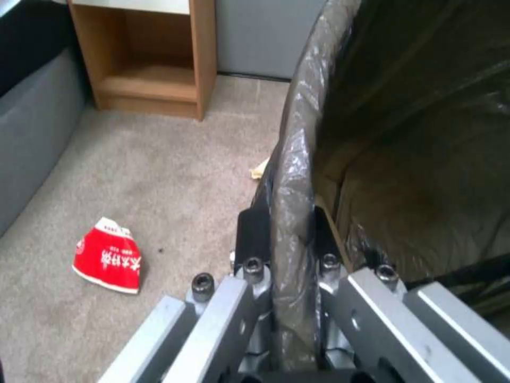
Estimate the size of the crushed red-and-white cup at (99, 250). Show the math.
Real span ~ 15.5 cm
Edges: (76, 244), (141, 263)
Span in pixels = sqrt((141 - 76)**2 + (263 - 244)**2) = 68 px
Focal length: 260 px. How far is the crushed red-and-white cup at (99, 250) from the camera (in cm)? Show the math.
Distance = focal length * real span / span in pixels = 260 * 15.5 / 68 = 59.3 cm
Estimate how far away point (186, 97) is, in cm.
94.4
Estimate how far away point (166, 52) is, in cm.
115.8
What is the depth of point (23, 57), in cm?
66.5
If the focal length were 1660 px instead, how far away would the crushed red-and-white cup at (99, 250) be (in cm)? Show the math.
Distance = focal length * real span / span in pixels = 1660 * 15.5 / 68 = 378.4 cm
